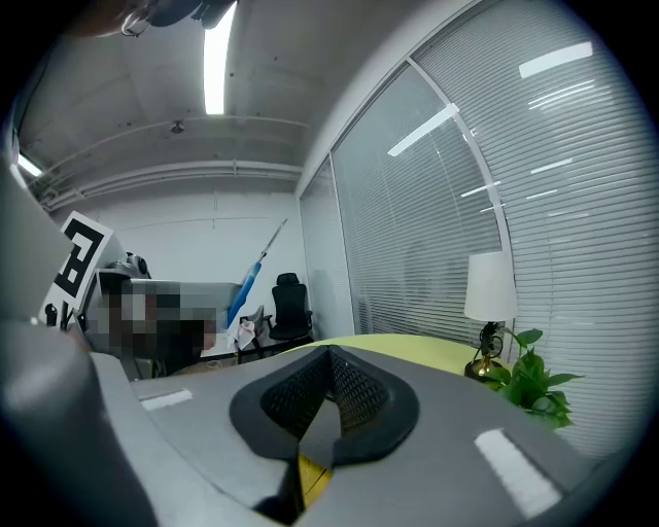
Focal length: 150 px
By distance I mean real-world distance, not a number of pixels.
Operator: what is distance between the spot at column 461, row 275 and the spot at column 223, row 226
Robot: 2.764 metres
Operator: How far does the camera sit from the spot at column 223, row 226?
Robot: 2.094 metres
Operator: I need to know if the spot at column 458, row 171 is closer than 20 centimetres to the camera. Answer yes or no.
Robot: no
